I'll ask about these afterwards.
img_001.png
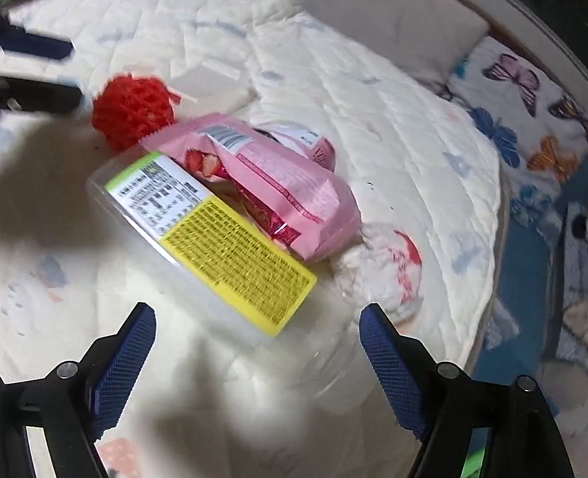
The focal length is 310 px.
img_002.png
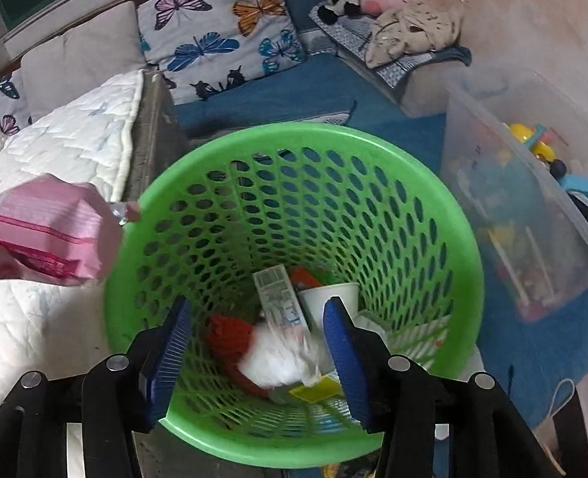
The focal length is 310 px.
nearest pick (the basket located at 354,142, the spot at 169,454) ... the spot at 169,454
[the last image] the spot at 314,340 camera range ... 32 cm
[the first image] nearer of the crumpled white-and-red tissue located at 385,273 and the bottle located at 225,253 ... the bottle
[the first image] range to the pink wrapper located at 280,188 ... 15 cm
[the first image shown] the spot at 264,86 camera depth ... 27 cm
